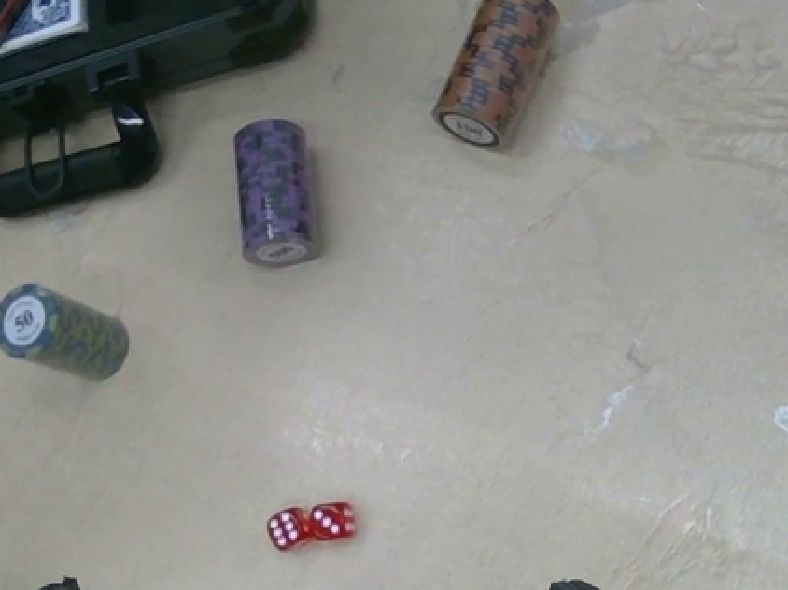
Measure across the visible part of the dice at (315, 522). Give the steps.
True span ≈ 4.4 cm
Opposite edges: (267, 532), (355, 515)
Span in pixels = √((355 - 267)² + (532 - 515)²) = 90 px
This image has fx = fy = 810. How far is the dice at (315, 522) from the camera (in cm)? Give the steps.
Distance from the camera = focal length · true span / span in pixels = 810 · 4.4 / 90 = 39.6 cm
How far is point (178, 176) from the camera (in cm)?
48.0
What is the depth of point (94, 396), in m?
0.47
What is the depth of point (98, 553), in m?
0.46
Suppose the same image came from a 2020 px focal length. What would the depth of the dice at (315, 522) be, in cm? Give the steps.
Distance from the camera = focal length · true span / span in pixels = 2020 · 4.4 / 90 = 98.8 cm
